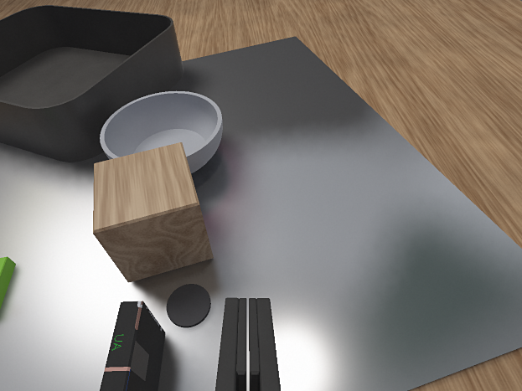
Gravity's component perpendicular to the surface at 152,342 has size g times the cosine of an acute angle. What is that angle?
90°.
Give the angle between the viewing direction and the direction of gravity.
42°.
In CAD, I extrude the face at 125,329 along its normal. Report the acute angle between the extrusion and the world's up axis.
0°.
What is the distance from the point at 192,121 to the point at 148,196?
14 centimeters.
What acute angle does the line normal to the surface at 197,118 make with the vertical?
57°.
